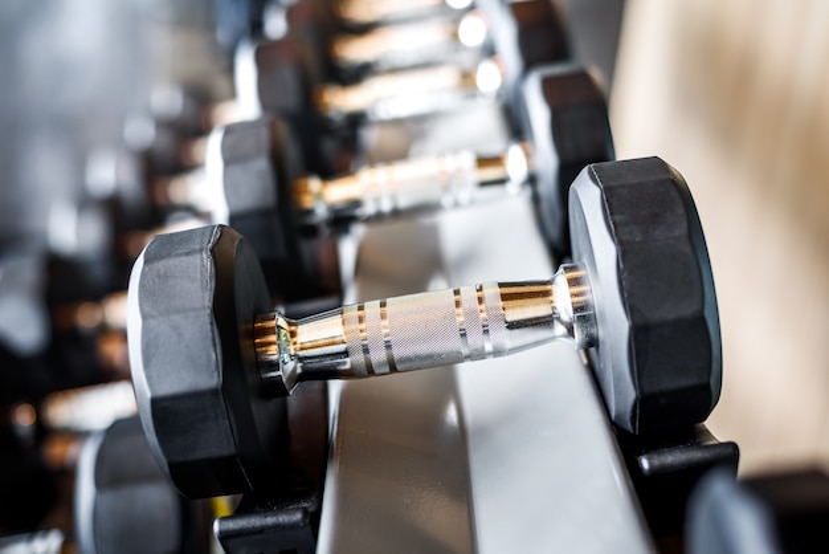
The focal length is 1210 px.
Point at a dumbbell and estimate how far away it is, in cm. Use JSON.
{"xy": [272, 353], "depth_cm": 51.9}
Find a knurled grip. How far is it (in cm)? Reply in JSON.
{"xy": [425, 330], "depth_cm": 52.6}
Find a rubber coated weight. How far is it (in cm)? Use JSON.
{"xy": [646, 293], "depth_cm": 47.1}
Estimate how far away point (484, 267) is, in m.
0.665
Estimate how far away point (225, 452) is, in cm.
49.0
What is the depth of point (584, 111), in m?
0.649
